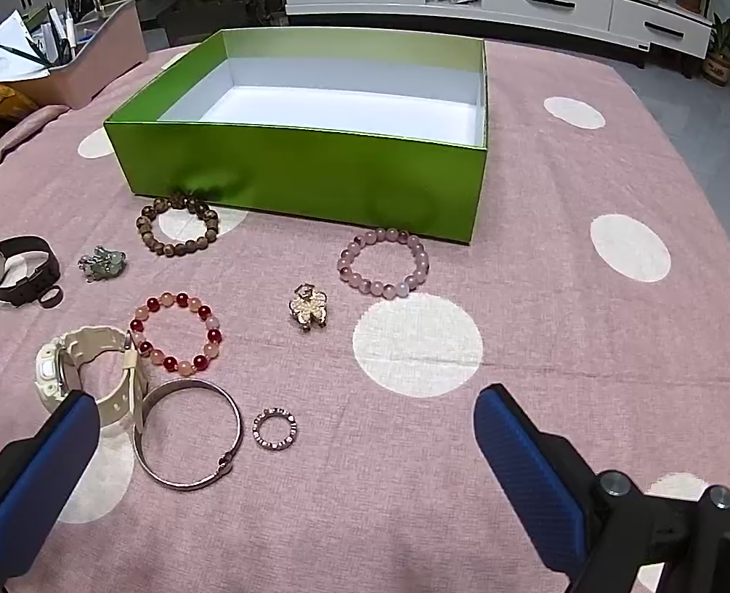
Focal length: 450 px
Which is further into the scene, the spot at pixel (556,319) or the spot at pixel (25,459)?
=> The spot at pixel (556,319).
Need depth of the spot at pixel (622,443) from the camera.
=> About 0.205 meters.
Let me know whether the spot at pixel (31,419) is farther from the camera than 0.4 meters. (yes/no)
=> no
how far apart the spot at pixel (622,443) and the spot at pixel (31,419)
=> 0.336 meters or so.
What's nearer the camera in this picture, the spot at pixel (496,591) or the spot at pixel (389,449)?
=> The spot at pixel (496,591) is closer.
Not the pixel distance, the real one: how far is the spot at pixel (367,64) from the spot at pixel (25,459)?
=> The distance is about 0.434 meters.
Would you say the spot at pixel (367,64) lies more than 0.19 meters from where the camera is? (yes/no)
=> yes
